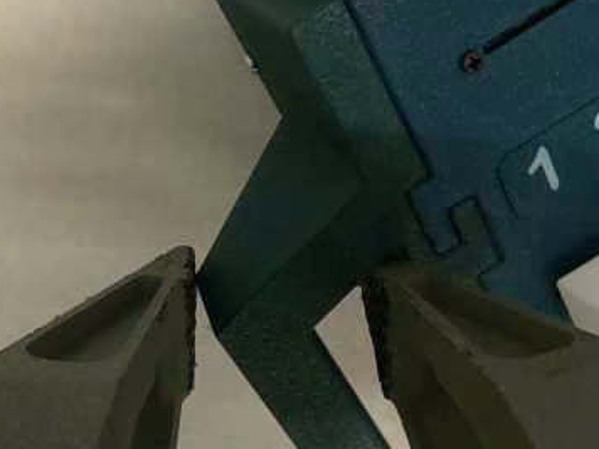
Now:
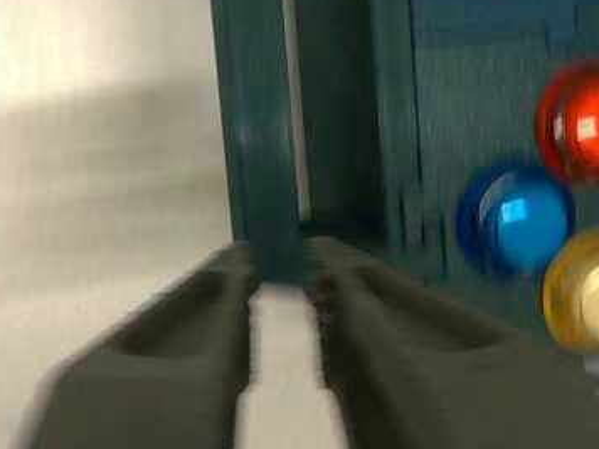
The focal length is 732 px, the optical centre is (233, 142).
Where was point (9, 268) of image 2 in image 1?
out of view
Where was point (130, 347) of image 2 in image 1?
on the gripper
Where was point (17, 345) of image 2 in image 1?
out of view
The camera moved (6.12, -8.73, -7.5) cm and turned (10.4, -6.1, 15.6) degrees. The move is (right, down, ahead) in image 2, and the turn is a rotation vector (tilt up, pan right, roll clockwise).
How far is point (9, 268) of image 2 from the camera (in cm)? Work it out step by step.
Same point in image 1: out of view, so can't triangulate
Depth by eye: about 25.9 cm
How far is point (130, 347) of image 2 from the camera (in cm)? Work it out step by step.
Same point in image 1: it moves with the camera, so can't triangulate
Depth by eye: about 9.0 cm
